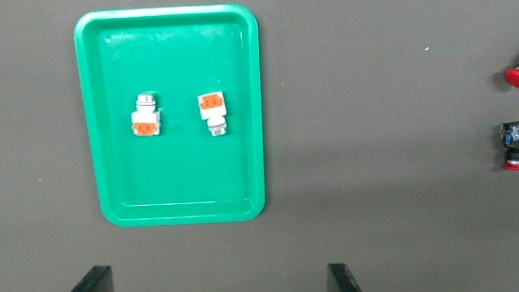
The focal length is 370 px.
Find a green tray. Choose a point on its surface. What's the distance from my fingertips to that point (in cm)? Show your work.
Where the fingertips would meet: at (221, 288), depth ≈ 16.4 cm
Green tray: at (181, 175), depth ≈ 60.3 cm
Forward = object depth − fingertip depth = 60.3 − 16.4 = 43.9 cm
Right of the fingertips ≈ -9.3 cm
Down from the fingertips ≈ -2.2 cm
Distance = √(forward² + right² + down²) = √(43.9² + (-9.3)² + (-2.2)²) = 44.9 cm
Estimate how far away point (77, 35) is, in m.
0.521
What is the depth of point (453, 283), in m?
0.661
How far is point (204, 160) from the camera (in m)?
0.596
